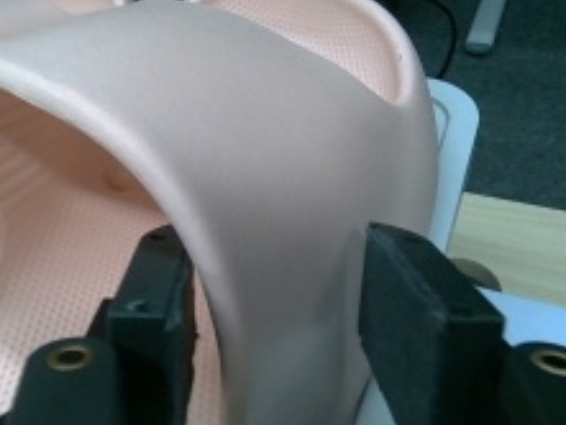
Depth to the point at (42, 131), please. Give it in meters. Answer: 0.137
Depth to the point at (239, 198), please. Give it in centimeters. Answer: 9.4
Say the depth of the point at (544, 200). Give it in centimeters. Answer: 124.3
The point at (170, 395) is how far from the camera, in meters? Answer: 0.071
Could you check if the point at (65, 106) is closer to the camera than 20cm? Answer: yes
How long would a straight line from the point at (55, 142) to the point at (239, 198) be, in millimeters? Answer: 74
